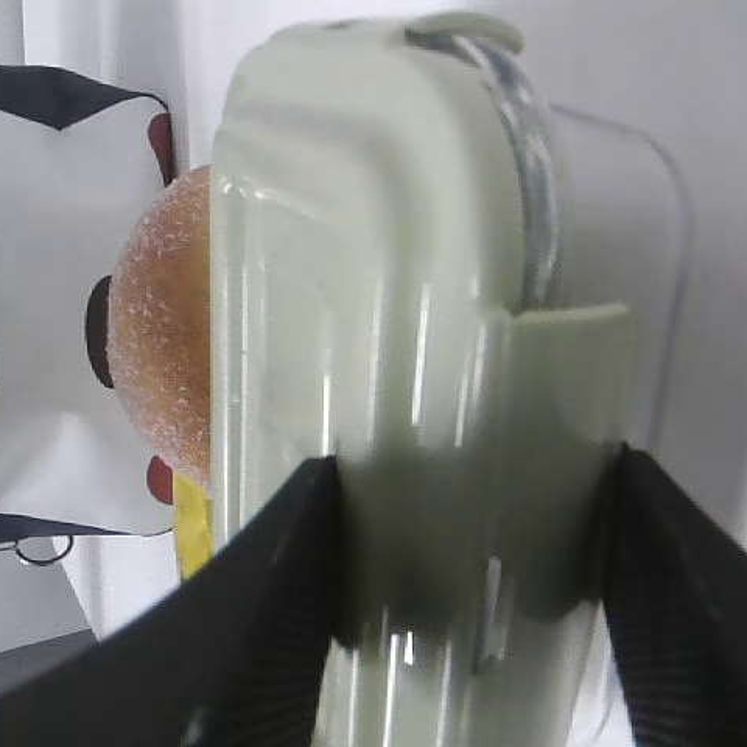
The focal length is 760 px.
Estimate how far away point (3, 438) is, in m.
0.329
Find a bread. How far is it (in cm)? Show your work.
Location: (162, 344)
Endpoints: (158, 198), (158, 455)
Span in the image = 455 − 198 = 257 px
Actual span ≈ 8.2 cm
Depth = focal length × actual span ÷ span in the image = 760 × 8.2 ÷ 257 = 24.2 cm
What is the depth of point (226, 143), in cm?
14.1
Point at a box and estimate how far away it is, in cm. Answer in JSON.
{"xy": [399, 235], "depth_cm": 9.5}
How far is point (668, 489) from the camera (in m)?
0.103
